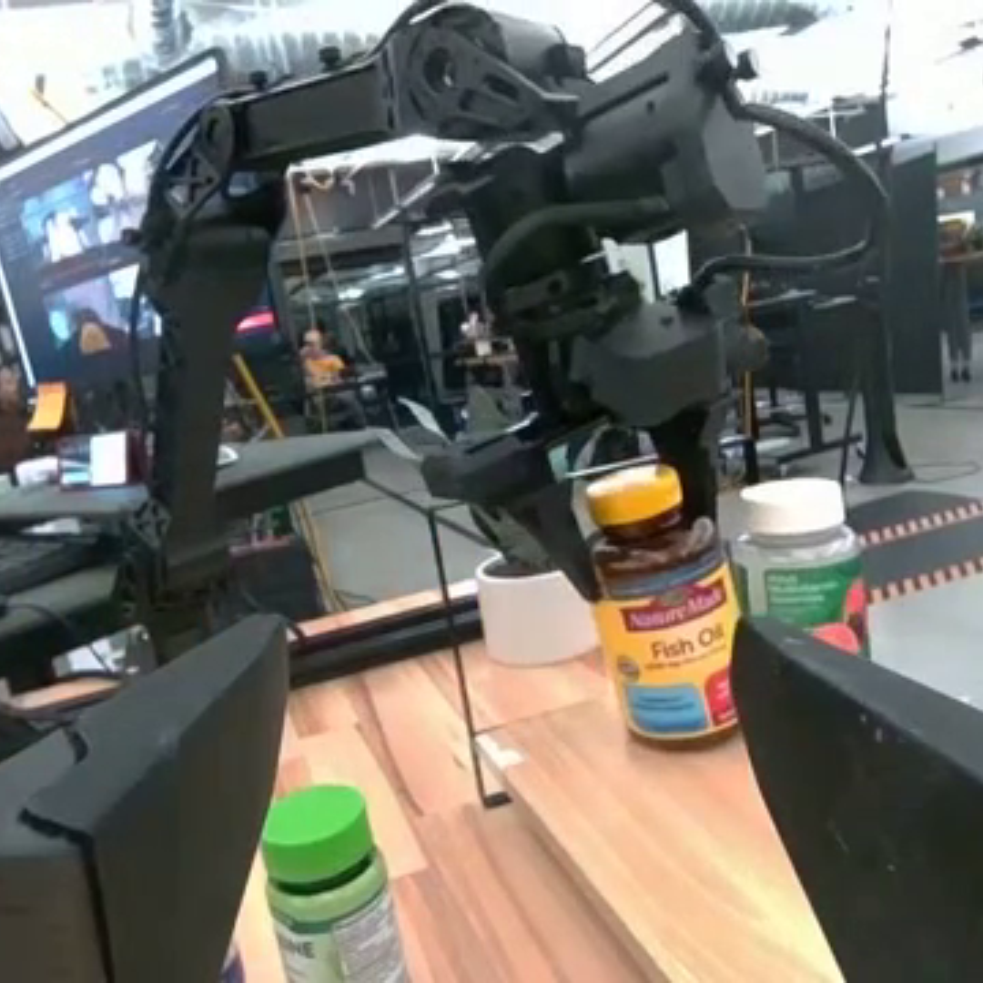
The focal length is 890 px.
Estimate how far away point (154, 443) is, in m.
0.657
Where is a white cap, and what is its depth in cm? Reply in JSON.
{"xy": [790, 506], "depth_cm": 44.6}
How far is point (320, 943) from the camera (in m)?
0.338
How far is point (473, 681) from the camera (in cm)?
71.0
